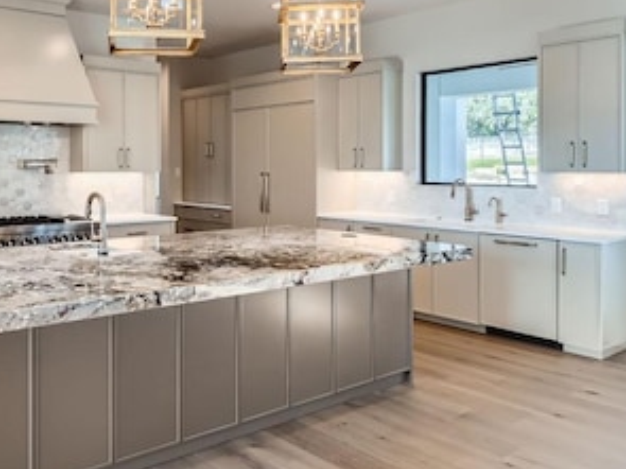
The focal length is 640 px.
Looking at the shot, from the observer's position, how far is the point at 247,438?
11.2ft

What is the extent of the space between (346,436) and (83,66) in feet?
12.4

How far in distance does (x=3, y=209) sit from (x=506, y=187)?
445 centimetres

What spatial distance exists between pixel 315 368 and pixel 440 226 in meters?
2.55

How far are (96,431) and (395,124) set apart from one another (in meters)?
4.63

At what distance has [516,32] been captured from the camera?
5898 millimetres

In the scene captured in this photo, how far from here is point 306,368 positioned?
3.71 m

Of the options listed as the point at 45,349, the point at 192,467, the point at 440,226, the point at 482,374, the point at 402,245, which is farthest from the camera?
the point at 440,226

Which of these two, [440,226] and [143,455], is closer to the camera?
[143,455]

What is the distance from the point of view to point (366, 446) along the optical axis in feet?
11.4

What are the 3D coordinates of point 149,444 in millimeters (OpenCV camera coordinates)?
(-757, 956, 2961)

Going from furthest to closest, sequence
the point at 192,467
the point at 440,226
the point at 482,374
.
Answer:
the point at 440,226 > the point at 482,374 > the point at 192,467

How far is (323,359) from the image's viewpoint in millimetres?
3804

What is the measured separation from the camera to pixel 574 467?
3.44m

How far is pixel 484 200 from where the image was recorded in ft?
20.6

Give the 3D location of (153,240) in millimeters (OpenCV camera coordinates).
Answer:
(-951, 40, 3745)

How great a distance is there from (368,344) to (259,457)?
1117mm

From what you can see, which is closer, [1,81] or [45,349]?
[45,349]

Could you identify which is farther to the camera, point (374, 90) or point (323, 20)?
point (374, 90)

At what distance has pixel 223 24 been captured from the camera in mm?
6469

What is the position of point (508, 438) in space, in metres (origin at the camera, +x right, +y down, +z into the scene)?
(0.94, 1.02, 3.72)

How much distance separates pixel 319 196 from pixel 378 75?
4.38ft

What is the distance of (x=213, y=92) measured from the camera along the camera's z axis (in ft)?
25.6
